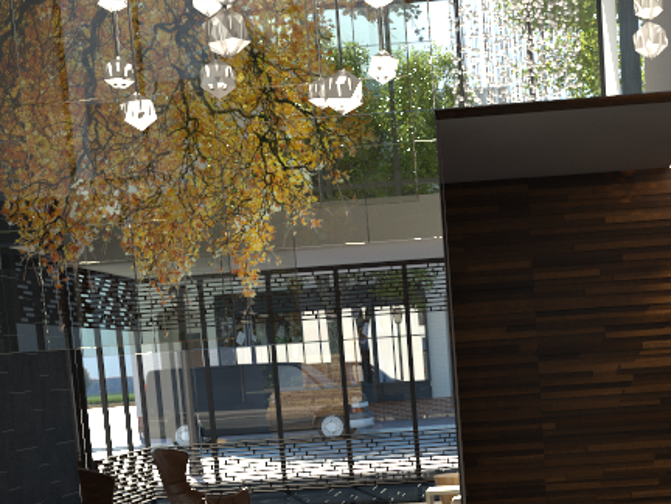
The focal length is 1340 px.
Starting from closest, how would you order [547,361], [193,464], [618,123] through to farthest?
1. [193,464]
2. [618,123]
3. [547,361]

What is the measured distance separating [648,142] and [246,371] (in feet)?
10.4

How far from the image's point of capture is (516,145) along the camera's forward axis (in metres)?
8.67

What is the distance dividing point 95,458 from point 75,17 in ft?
7.56

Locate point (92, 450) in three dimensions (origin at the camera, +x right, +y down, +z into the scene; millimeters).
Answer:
(-1338, 1090, 7484)

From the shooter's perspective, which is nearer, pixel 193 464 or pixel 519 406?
pixel 193 464

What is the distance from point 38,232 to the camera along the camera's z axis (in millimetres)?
6645

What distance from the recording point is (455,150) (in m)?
8.73

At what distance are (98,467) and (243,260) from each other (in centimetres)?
139

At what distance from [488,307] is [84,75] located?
4328mm

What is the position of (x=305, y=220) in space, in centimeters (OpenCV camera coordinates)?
(-15, -15, 741)

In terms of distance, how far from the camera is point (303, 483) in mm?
7302

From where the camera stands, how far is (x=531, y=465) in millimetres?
9995

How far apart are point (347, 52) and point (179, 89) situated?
0.80 metres

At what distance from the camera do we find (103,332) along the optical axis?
6.57 m

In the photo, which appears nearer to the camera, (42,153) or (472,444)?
(42,153)

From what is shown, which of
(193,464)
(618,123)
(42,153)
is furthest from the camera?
(618,123)

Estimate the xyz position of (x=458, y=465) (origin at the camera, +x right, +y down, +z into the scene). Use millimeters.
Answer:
(662, 1143, 7212)

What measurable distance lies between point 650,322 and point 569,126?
2.43m

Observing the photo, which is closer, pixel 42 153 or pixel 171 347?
pixel 42 153

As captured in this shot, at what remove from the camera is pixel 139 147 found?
6.61 m

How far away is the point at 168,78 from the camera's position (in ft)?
21.7

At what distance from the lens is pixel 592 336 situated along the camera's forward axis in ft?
32.9
